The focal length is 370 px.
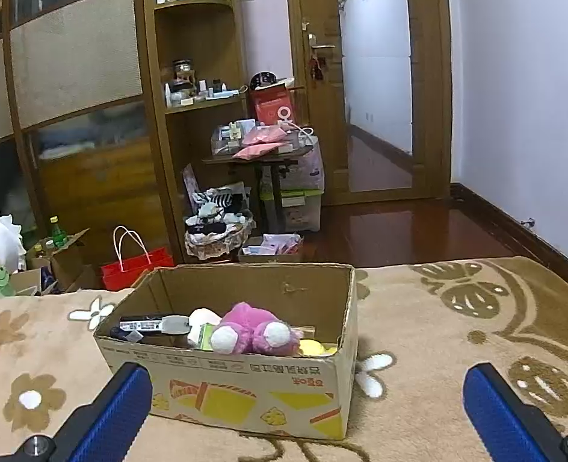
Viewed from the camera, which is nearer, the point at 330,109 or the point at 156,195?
the point at 156,195

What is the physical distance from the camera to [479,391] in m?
0.089

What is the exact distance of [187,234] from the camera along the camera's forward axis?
1461 mm

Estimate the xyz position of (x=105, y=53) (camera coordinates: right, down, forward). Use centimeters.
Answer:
(-71.5, -71.2, 123.9)

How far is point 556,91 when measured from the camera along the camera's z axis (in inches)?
43.35

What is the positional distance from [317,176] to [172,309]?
4.299ft

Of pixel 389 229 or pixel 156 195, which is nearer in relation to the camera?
pixel 156 195

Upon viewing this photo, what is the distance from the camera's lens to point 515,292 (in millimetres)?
472

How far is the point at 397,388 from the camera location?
13.54 inches

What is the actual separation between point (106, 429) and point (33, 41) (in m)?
1.753

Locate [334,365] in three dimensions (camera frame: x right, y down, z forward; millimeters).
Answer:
(37, 99, 261)

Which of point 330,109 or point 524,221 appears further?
point 330,109

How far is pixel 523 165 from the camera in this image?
1.424m

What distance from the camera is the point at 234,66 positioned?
152.4 cm

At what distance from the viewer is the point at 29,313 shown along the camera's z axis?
0.572 metres

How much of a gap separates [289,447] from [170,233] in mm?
1337

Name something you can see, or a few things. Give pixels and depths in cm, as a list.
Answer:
- cardboard box [250, 388]: 29.2 cm
- wooden wardrobe [68, 70]: 124.8 cm
- door [370, 57]: 188.5 cm
- blanket [429, 461]: 25.8 cm
- pink plush toy [251, 329]: 28.2 cm

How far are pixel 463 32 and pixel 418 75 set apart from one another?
0.398 meters
